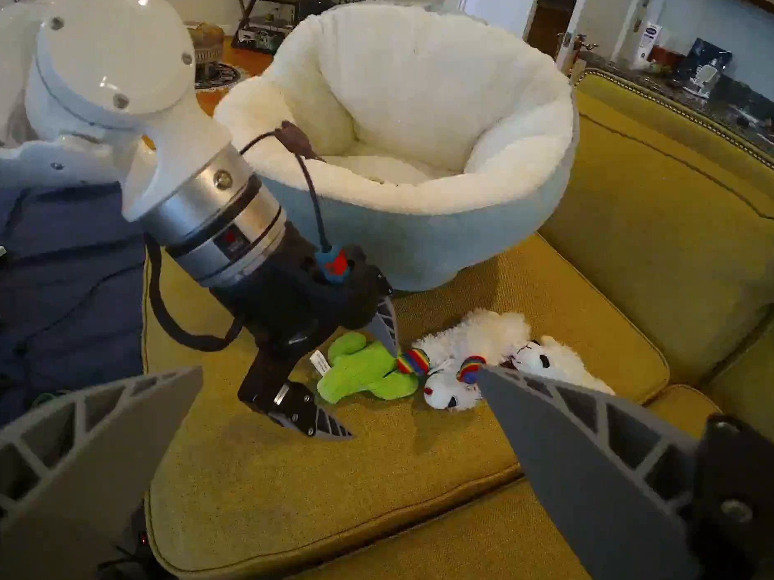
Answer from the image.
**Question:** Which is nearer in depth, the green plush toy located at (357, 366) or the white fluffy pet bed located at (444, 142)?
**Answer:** green plush toy

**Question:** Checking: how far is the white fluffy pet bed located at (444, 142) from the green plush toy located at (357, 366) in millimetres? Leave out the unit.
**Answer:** 369

